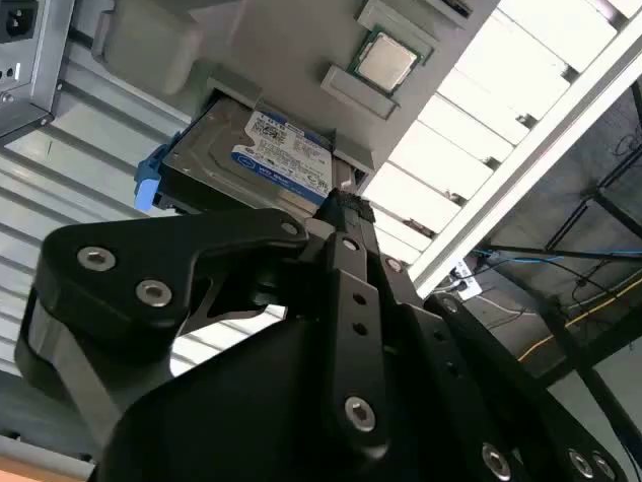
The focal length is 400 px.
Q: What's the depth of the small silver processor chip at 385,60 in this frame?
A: About 26.8 centimetres
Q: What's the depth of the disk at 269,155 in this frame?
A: About 22.4 centimetres
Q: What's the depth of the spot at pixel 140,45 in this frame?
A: About 14.8 centimetres
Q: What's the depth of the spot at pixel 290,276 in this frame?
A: About 10.8 centimetres
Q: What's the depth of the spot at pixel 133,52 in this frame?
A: About 14.9 centimetres
